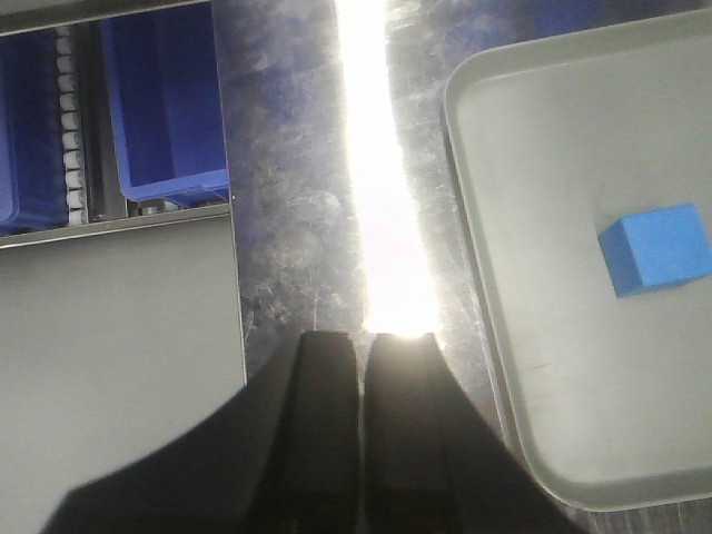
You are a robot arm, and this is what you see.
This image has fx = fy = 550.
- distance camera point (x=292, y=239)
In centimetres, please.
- 31.9 centimetres.
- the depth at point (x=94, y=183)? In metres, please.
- 1.041 metres.
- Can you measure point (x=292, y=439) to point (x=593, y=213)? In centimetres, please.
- 26.3 centimetres.
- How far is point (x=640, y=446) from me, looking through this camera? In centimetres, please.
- 26.5 centimetres.
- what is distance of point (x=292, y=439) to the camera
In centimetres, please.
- 8.4 centimetres.
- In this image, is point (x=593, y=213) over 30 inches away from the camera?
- No.
